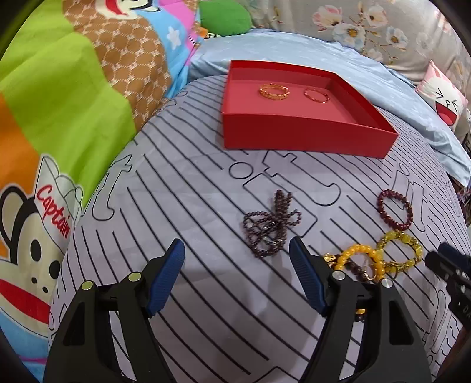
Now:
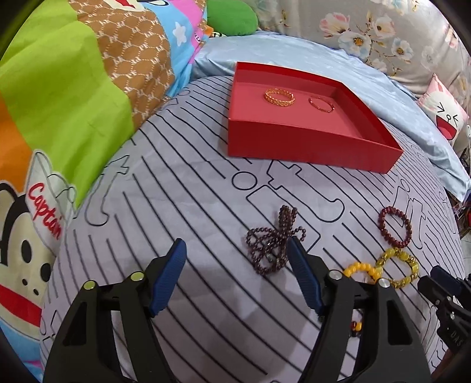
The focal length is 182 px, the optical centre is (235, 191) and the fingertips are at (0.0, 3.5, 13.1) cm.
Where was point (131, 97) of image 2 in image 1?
[131, 101]
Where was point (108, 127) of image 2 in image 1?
[111, 130]
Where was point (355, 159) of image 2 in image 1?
[351, 145]
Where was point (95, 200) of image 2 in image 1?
[101, 197]
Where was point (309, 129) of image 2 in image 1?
[303, 118]
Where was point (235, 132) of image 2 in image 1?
[230, 125]
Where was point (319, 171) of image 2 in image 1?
[315, 158]
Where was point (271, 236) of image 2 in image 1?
[268, 220]
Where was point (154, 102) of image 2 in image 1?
[154, 104]
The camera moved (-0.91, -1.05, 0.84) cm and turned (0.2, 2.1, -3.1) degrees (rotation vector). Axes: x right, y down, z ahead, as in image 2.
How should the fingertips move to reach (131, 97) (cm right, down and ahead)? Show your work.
Same point in image 1: (131, 101)
Lens distortion: too large to triangulate
Depth ≈ 19.9 cm
Right of the camera ≈ -14.6 cm
Down from the camera ≈ -13.2 cm
From the fingertips = (right, down, depth) - fingertips = (-14.6, -13.2, 19.9) - (0.0, 3.5, 13.1) = (-14.6, -16.7, 6.8) cm
Would closing now pinch that exact spot? no
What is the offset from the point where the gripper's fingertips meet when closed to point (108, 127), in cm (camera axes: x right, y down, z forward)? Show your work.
Same point in image 1: (111, 130)
Lens distortion: too large to triangulate
Depth ≈ 18.0 cm
Right of the camera ≈ -16.2 cm
Down from the camera ≈ -8.2 cm
From the fingertips = (right, down, depth) - fingertips = (-16.2, -8.2, 18.0) - (0.0, 3.5, 13.1) = (-16.2, -11.7, 4.9) cm
Would closing now pinch that exact spot? no
